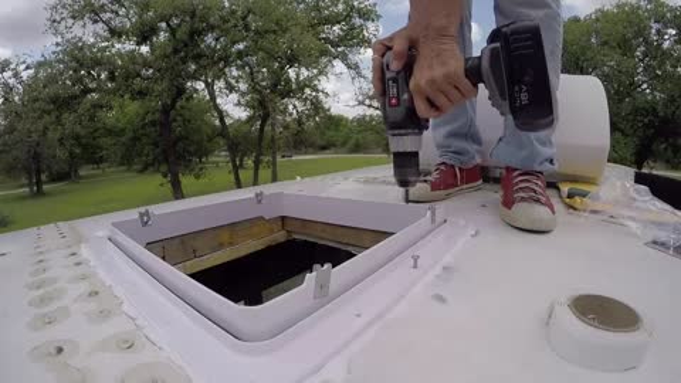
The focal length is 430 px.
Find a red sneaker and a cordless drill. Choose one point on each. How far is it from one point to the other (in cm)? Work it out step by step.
Red sneaker: pixel (446, 183), depth ≈ 84.0 cm
Cordless drill: pixel (490, 68), depth ≈ 57.0 cm
Offset across the image ≈ 14.6 cm
Depth offset = 84.0 - 57.0 = 27.0 cm
Straight-line distance = √(offset across the image² + depth offset²) = √(14.6² + 27.0²) = 30.7 cm
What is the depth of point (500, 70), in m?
0.575
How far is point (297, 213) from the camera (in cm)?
89.3
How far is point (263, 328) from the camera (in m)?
0.389
